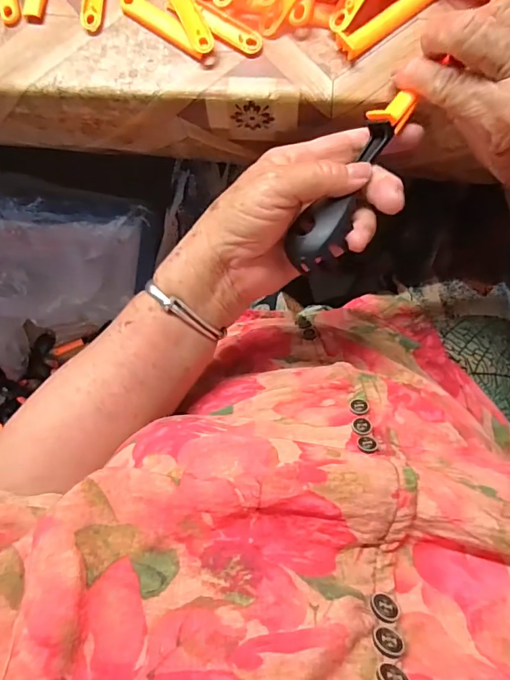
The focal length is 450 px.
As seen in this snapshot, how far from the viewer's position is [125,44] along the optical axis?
306 mm

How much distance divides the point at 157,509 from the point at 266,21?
0.30 m

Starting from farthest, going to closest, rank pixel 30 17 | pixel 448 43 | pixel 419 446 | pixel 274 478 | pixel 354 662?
pixel 30 17 → pixel 419 446 → pixel 448 43 → pixel 274 478 → pixel 354 662

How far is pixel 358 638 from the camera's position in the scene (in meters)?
0.17

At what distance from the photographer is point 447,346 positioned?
0.41 meters

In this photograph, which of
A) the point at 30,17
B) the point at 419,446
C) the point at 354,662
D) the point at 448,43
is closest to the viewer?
the point at 354,662

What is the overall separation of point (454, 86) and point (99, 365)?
0.840 feet

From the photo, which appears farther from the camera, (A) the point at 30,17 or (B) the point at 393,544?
(A) the point at 30,17

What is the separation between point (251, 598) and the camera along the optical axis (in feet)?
0.60

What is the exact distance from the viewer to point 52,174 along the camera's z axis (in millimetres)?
1099

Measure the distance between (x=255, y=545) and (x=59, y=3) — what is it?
14.86 inches

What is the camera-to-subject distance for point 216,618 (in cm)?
17.5

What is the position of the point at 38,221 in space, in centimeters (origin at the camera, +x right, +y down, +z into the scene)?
(-30.9, -17.0, 62.5)

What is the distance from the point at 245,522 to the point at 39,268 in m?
0.65

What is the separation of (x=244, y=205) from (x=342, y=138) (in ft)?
0.28

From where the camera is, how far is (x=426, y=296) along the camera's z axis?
0.43m

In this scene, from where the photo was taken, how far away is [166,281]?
0.904ft

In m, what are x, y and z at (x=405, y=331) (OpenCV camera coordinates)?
(0.136, -0.008, 0.420)

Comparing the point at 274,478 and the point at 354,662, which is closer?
the point at 354,662

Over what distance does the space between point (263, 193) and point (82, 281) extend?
562mm

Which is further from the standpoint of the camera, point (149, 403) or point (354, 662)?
point (149, 403)

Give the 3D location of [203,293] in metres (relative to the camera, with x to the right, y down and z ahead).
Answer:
(-0.032, -0.029, 0.274)

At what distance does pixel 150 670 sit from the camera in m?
0.16
